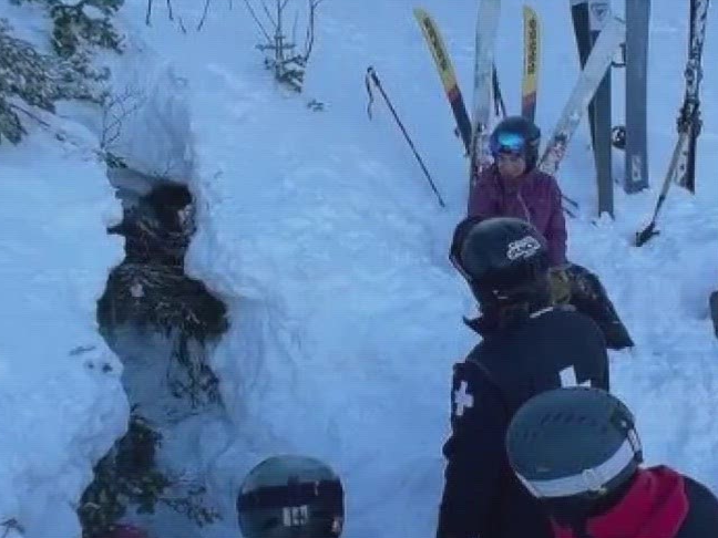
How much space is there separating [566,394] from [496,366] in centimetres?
99

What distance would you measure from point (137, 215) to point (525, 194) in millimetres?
2522

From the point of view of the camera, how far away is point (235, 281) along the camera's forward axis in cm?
565

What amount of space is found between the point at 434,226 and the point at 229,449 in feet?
7.43

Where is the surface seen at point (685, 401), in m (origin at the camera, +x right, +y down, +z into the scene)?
(1.85, 0.75, 5.10)

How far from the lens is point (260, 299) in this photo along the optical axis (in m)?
5.61

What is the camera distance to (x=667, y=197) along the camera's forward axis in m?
7.19

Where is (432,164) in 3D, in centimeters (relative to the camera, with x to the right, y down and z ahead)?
(62, -83, 751)

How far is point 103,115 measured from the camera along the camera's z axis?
649cm

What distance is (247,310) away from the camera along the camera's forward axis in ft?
18.7

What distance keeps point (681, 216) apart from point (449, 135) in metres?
2.09

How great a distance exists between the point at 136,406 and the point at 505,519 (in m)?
2.88

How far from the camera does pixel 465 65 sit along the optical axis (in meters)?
8.96

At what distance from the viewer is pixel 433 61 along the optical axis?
8.60 m

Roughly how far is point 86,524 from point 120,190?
103 inches

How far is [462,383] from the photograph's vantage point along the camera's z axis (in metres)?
3.62

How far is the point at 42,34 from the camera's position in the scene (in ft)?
21.7

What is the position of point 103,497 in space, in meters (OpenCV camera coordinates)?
(-1.21, 1.11, 4.66)
